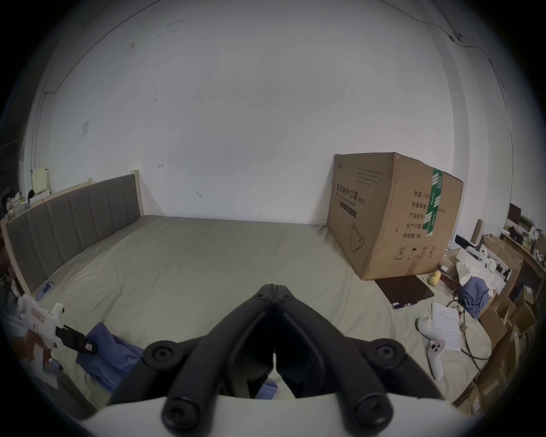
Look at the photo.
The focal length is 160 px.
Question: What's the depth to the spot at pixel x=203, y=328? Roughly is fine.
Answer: Close to 13 in.

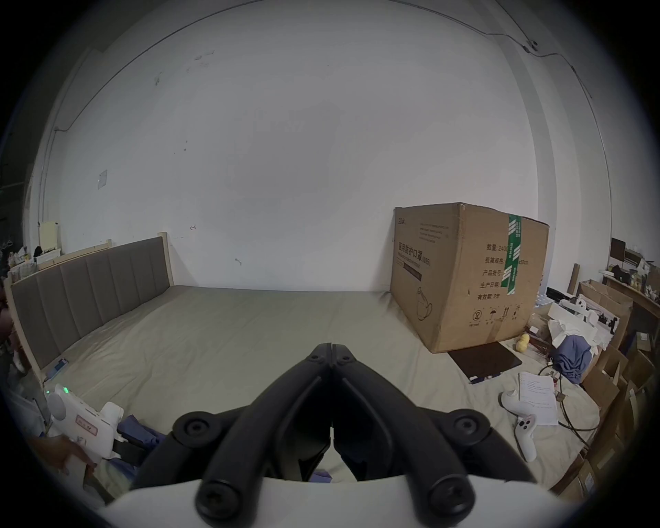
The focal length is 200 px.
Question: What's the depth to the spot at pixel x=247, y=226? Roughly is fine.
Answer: Close to 42 in.

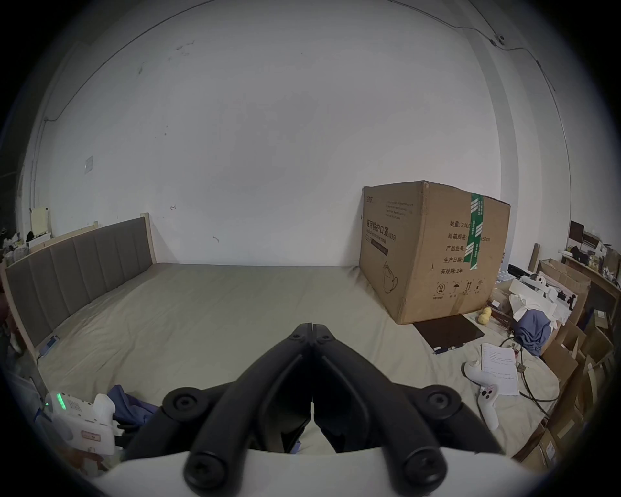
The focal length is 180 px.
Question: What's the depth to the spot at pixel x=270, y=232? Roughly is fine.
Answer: Close to 43 in.

